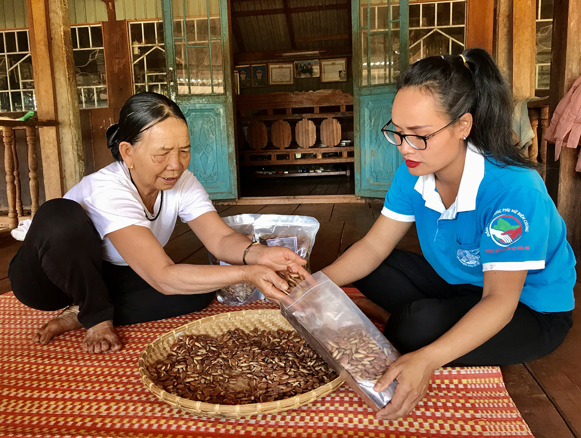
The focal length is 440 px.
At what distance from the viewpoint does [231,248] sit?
156 cm

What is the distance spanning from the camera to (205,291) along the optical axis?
4.38 feet

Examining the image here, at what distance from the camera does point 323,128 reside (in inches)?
216

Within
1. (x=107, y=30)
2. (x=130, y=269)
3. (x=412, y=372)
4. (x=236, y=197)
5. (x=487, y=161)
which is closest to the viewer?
(x=412, y=372)

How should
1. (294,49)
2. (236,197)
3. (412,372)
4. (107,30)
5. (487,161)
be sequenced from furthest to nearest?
1. (294,49)
2. (107,30)
3. (236,197)
4. (487,161)
5. (412,372)

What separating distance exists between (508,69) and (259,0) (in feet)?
17.8

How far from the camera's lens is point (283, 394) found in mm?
1059

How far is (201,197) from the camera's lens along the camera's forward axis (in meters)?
1.70

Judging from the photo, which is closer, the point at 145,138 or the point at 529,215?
the point at 529,215

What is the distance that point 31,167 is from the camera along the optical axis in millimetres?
3471

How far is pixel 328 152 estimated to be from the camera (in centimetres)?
546

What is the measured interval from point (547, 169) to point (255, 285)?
2179 millimetres

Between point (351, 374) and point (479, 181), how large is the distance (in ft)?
1.89

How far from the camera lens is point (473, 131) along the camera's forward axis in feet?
3.73

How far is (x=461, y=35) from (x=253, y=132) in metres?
3.21

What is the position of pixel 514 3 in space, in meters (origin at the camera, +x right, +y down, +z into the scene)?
(1.95, -1.87, 3.86)

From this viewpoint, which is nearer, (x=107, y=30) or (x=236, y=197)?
(x=236, y=197)

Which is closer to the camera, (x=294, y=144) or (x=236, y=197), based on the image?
(x=236, y=197)

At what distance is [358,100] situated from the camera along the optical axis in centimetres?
449

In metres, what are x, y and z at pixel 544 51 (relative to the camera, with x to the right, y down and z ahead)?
(3.82, -2.51, 6.67)

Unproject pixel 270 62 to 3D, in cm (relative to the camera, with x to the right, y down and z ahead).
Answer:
(-42, -326, 923)

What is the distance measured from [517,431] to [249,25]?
8880 millimetres

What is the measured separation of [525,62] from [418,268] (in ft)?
11.0
